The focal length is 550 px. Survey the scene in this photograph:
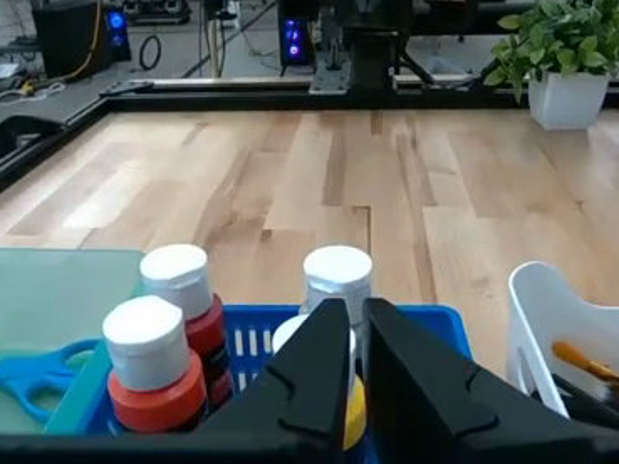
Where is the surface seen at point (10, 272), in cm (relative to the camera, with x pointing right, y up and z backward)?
(-16.7, -2.3, -30.2)

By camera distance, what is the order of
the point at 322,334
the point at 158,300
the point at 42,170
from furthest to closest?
1. the point at 42,170
2. the point at 158,300
3. the point at 322,334

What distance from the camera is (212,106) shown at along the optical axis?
0.738m

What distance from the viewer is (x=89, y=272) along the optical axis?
29.5 cm

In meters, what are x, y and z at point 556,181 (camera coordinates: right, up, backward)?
(0.230, 0.047, -0.507)

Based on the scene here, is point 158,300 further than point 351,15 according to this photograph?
No

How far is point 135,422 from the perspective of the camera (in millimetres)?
184

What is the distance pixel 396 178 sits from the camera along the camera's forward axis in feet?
1.719

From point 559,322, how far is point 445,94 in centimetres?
50.1

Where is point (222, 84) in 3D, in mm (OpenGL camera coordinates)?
(-127, 215, -788)

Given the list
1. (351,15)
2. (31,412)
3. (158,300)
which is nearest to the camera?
(158,300)

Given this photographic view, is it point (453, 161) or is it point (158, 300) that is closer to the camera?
point (158, 300)

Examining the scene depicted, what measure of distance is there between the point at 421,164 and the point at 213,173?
0.211m

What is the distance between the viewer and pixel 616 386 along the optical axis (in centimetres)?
24.8

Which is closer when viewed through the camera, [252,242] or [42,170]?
[252,242]

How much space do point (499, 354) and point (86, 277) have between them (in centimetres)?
23.5

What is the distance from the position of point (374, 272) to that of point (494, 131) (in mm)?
324

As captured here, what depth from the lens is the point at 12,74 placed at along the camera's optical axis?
13.072 ft

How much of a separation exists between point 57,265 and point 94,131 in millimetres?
430

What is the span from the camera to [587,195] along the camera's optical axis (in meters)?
0.480

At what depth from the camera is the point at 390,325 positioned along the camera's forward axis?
9.2 cm

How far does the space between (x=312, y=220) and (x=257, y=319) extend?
0.208 meters

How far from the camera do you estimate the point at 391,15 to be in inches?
19.49
